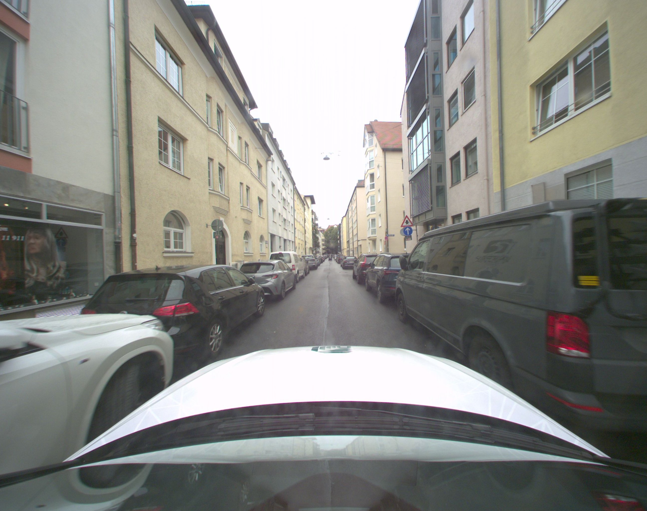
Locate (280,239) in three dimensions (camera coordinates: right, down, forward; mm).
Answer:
(-5763, -1721, 29530)

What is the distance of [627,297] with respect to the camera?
1754 mm

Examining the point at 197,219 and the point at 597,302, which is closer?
the point at 597,302

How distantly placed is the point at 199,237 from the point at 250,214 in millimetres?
7315

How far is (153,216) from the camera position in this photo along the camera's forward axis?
820 cm

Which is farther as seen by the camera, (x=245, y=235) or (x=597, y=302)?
(x=245, y=235)

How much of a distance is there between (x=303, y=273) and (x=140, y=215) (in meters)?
9.95

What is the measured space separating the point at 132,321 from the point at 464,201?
11.2 metres

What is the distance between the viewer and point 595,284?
5.50 ft

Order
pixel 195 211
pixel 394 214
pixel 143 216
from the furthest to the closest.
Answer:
pixel 394 214, pixel 195 211, pixel 143 216

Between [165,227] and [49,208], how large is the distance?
11.0 feet

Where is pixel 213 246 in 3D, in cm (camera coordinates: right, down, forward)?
(-582, -37, 1232)

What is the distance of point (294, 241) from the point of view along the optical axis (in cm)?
4079

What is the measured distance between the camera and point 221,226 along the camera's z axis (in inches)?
465

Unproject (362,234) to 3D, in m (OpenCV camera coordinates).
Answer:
(6.77, -3.83, 47.51)

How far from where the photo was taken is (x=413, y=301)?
4.72 meters

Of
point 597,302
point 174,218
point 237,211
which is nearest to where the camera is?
point 597,302

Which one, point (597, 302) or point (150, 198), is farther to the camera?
point (150, 198)

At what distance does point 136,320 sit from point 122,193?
270 inches

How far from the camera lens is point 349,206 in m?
65.2

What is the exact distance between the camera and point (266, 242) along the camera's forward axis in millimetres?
22832

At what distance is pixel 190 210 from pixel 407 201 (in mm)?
13713

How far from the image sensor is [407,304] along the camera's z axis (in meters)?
5.14
